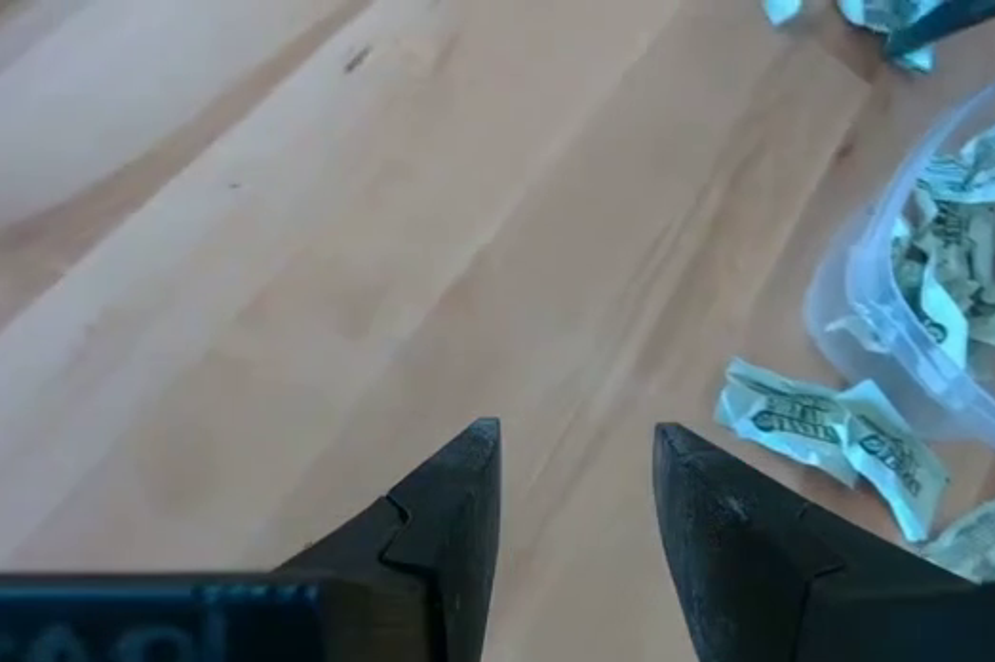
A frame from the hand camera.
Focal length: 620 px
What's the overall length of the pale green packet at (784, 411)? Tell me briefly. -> Judging from the image, the pale green packet at (784, 411) is about 4.8 cm long.
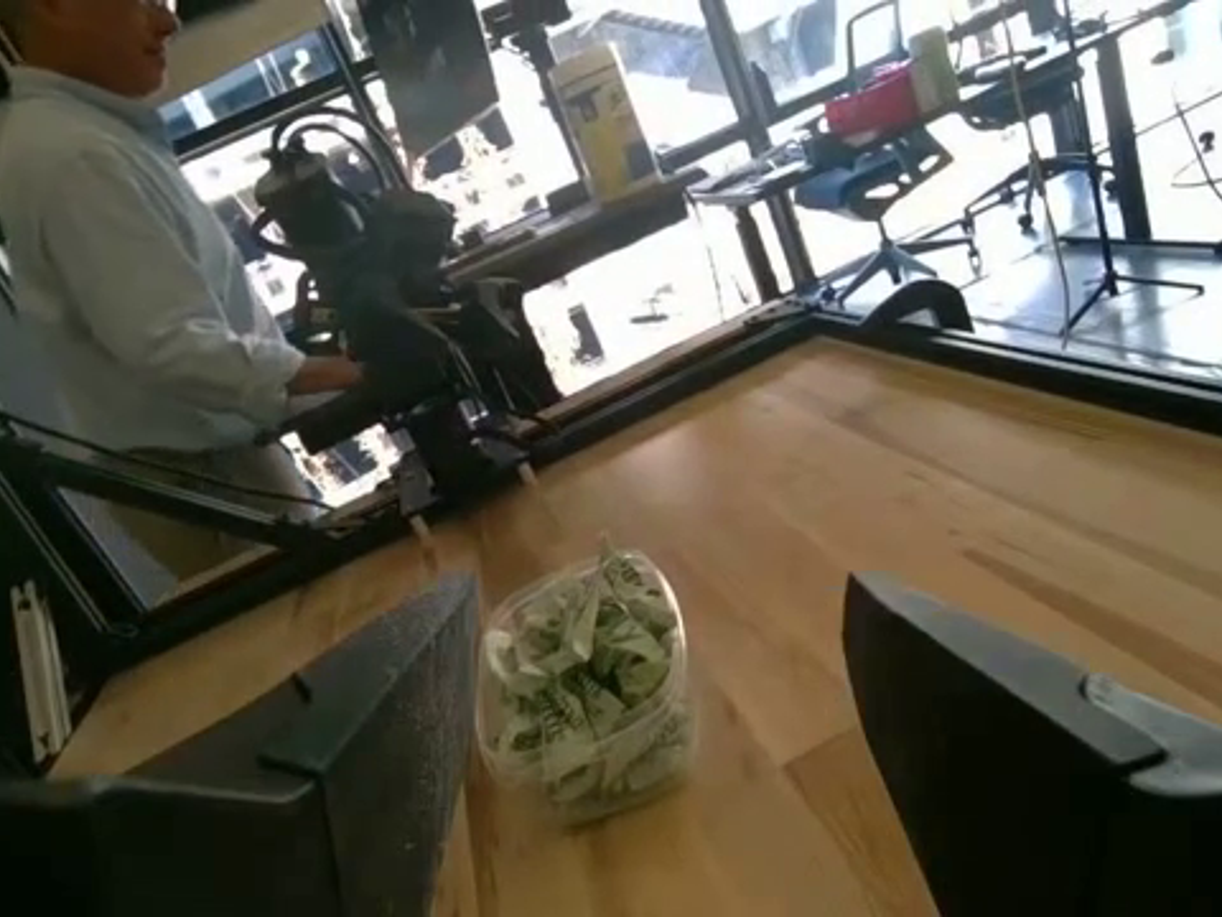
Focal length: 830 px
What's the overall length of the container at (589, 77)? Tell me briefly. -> Judging from the image, the container at (589, 77) is about 20.1 cm long.
